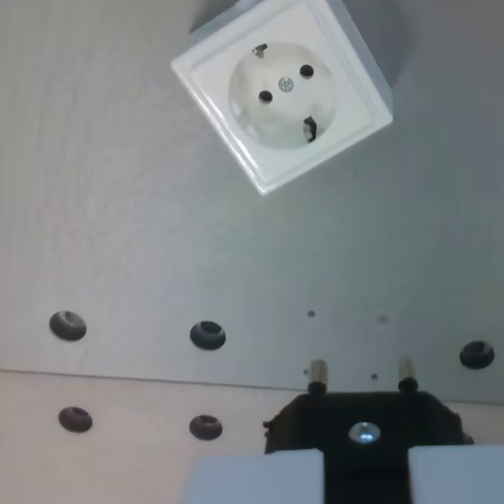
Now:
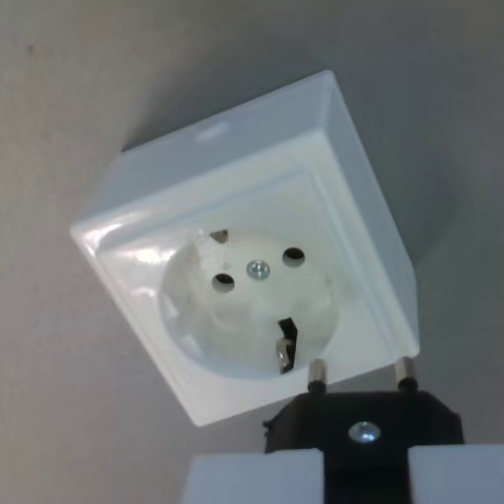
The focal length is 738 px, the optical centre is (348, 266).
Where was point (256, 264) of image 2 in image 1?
[284, 81]
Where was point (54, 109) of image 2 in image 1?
[143, 11]
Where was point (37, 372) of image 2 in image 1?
[150, 207]
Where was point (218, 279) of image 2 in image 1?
[262, 97]
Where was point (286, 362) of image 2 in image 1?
[311, 136]
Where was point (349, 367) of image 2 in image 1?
[349, 133]
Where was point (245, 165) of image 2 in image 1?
[268, 1]
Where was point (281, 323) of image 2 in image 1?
[305, 121]
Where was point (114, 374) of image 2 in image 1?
[201, 202]
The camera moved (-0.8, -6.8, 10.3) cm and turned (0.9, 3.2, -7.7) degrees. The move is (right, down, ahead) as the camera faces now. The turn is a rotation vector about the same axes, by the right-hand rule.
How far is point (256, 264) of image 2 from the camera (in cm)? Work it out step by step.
Match in image 1: (284, 81)
Lens distortion: small
Corrected for the turn = (284, 81) rotated by (-0.9, -3.2, 7.7) degrees = (267, 83)
Parallax in y = 83 - 264 = -181 px
Pixels from centre = 83 - 266 = -183 px
Depth = (focal length × move down - pixels from centre × move ahead) / parallax = (738 × (-6.8) - (-183) × 10.3) / (-181) = (-5018.4 - (-1884.9)) / (-181) = -3133.5 / (-181) = 17.3 cm
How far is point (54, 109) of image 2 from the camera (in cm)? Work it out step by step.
Match in image 1: (143, 11)
Lens distortion: small
Corrected for the turn = (143, 11) rotated by (-0.9, -3.2, 7.7) degrees = (135, -8)
Parallax in y = -8 - 109 = -117 px
Pixels from centre = -8 - 266 = -274 px
Depth = (focal length × move down - pixels from centre × move ahead) / parallax = (738 × (-6.8) - (-274) × 10.3) / (-117) = (-5018.4 - (-2822.2)) / (-117) = -2196.2 / (-117) = 18.8 cm
